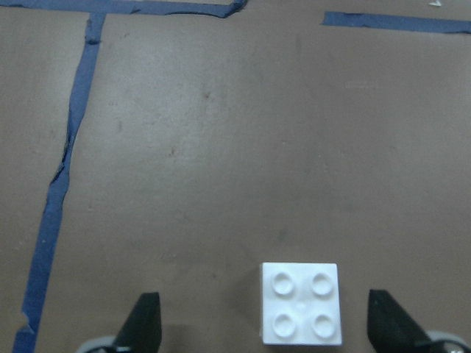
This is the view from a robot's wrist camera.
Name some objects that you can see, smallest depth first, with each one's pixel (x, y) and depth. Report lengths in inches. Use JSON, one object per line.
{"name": "white toy brick", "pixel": [300, 301], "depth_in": 5.6}
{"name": "blue tape strip", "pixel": [40, 268], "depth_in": 6.4}
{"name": "blue tape strip", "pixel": [331, 18], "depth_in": 8.1}

